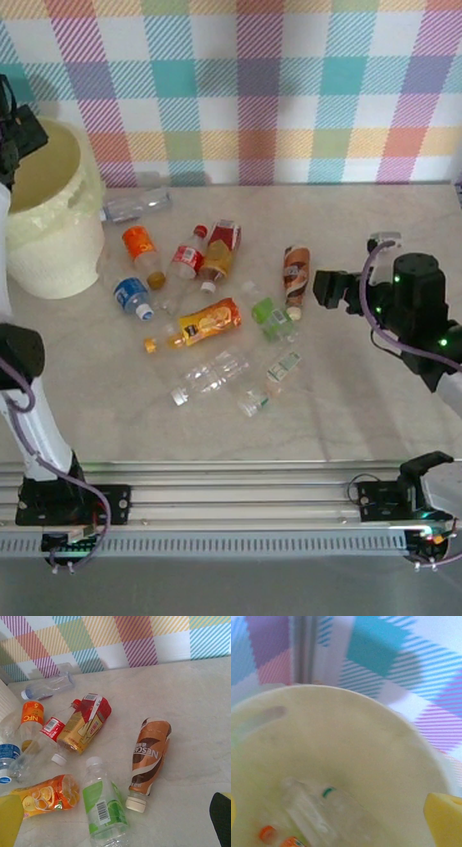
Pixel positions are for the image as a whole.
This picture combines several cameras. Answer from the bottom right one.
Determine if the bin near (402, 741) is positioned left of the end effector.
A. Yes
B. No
B. No
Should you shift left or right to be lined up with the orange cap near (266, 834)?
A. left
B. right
A. left
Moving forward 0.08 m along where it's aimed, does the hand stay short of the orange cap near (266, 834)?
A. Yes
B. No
A. Yes
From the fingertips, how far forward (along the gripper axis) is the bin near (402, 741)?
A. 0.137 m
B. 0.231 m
A. 0.137 m
